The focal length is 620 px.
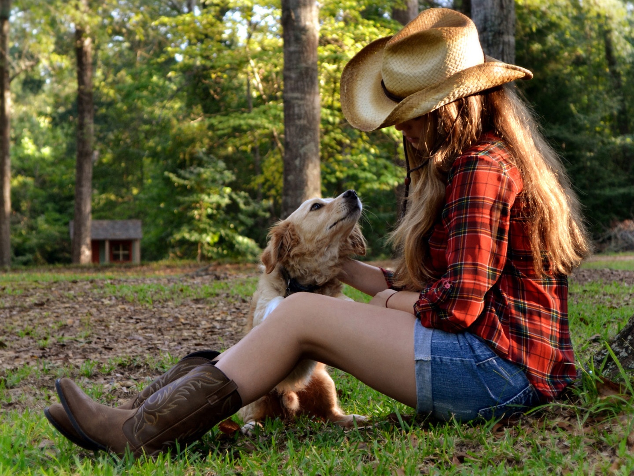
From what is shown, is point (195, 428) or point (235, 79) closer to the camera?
point (195, 428)

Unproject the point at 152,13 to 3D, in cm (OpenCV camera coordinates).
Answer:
(-510, -697, 1948)

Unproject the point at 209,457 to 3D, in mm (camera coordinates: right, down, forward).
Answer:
(-473, 966, 2754)

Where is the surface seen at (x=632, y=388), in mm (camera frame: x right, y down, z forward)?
(1364, 651, 2638)

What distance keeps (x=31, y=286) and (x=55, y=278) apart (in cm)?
170

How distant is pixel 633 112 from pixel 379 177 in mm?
14768

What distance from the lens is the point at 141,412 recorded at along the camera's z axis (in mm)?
2709

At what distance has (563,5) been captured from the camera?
56.7 ft

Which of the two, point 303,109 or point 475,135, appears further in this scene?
point 303,109

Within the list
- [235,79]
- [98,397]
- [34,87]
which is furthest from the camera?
[34,87]

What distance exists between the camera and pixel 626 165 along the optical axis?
77.0 ft

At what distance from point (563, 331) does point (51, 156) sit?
3866cm

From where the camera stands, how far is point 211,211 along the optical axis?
19.0 metres

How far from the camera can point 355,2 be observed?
13354mm

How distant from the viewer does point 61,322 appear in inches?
266

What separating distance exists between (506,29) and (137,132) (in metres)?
17.0

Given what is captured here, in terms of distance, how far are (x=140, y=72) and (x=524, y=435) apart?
18.7m

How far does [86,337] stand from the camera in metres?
6.13

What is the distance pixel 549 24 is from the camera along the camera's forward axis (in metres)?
19.8

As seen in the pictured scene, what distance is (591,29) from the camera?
20.6m

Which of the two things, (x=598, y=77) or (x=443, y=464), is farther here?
(x=598, y=77)

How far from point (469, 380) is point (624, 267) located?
10441 millimetres

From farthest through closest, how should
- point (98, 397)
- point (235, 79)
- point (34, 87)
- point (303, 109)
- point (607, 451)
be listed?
point (34, 87)
point (235, 79)
point (303, 109)
point (98, 397)
point (607, 451)
